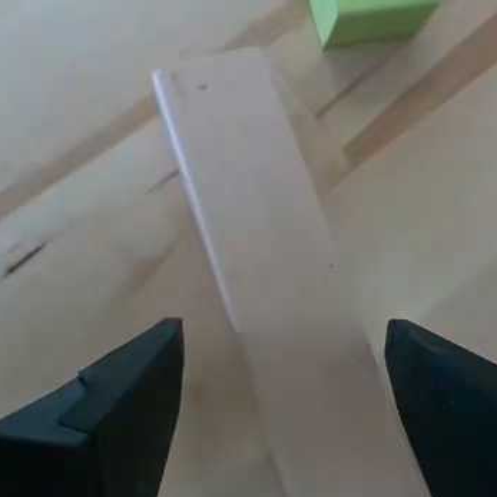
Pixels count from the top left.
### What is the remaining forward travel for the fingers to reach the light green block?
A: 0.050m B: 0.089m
A

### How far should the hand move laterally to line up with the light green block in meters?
Right: 0.016m.

